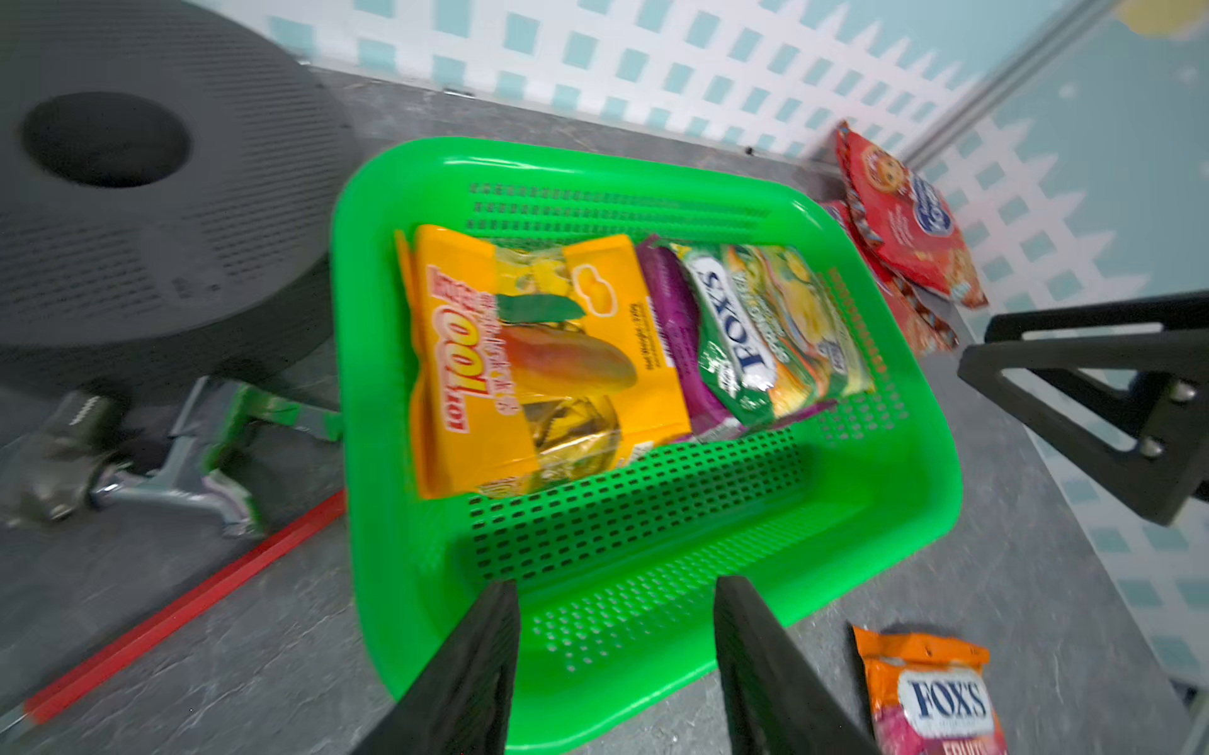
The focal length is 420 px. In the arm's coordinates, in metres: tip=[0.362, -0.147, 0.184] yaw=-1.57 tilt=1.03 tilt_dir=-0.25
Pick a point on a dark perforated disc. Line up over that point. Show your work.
Dark perforated disc: pixel (178, 145)
Going straight down, the gripper lands at: (489, 613)
Error right in the picture ~ -0.199 m
Error up in the picture ~ 0.204 m
Picture right, in the arm's axes = (cos(yaw), sin(yaw)) = (cos(-1.57), sin(-1.57)) = (0.001, -1.000)
Picture up, in the arm's axes = (-sin(yaw), cos(yaw)) = (1.000, 0.001)
Move = error right * picture right + error up * picture up = -0.199 * (0.001, -1.000) + 0.204 * (1.000, 0.001) = (0.204, 0.199) m
Goal = tip + move = (0.362, -0.147) + (0.204, 0.199) = (0.566, 0.052) m
Length of the move = sqrt(0.204**2 + 0.199**2) = 0.285 m
Lined up before moving (within 0.02 m)? 0.285 >= 0.02, so no
